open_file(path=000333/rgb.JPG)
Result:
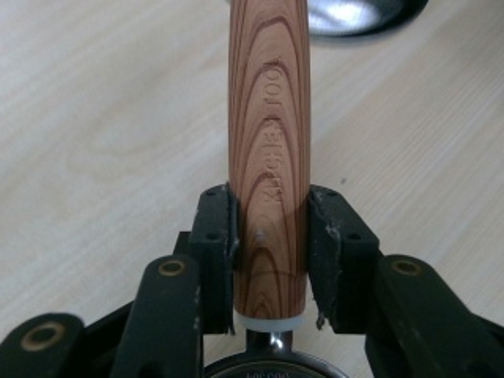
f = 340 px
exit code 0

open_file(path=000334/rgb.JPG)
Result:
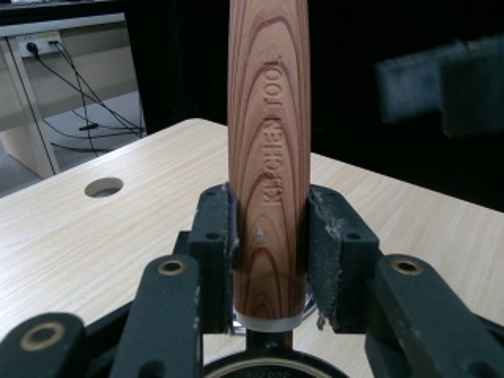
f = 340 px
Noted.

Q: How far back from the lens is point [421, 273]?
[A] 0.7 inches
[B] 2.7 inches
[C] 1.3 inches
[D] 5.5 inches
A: B
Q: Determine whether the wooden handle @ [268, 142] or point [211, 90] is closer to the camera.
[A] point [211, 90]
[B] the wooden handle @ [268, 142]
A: B
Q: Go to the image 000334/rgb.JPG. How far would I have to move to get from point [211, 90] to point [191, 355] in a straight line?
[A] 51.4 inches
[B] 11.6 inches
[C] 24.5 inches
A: A
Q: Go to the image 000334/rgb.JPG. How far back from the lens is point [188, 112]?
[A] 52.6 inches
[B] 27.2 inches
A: A
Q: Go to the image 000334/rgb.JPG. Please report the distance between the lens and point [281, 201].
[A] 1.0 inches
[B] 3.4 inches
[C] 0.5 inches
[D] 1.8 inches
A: B
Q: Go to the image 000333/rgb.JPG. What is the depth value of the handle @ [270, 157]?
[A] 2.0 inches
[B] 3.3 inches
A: B
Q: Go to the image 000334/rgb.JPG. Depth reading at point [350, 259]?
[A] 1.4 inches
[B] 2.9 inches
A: B
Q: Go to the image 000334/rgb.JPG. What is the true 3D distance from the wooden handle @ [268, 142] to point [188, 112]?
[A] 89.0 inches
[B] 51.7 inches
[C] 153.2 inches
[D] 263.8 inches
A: B
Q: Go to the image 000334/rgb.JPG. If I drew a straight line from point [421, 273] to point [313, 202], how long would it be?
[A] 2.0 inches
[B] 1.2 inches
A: B
